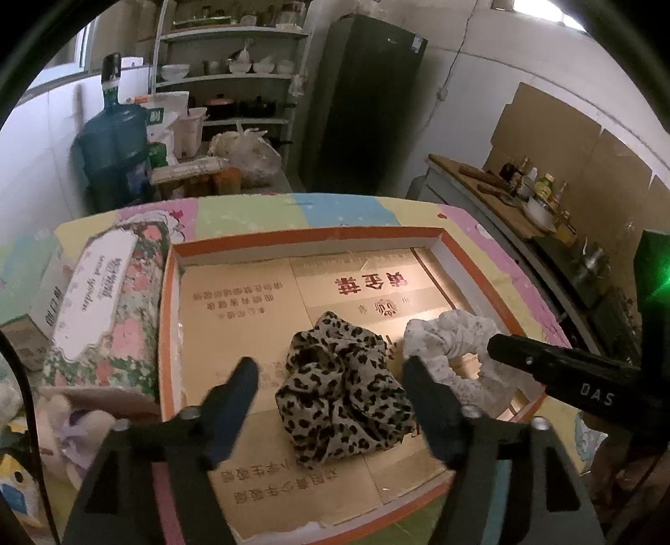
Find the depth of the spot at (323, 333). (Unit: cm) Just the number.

17.0

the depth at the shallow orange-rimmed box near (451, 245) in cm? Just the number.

28.0

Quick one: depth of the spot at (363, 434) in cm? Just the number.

13.2

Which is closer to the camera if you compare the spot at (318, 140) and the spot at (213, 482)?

spot at (213, 482)

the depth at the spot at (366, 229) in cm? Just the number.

25.0

